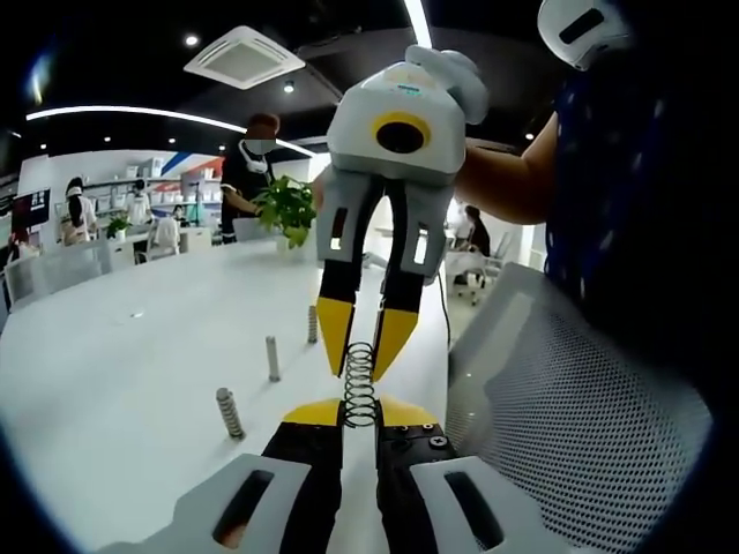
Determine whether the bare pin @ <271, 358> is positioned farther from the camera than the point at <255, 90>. no
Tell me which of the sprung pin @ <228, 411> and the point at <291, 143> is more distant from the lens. point at <291, 143>
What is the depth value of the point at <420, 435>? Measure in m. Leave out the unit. 0.074
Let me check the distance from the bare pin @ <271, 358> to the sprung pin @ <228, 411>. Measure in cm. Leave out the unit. 9.9
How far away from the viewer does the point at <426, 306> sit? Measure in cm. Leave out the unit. 55.3
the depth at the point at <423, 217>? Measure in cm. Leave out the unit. 14.2
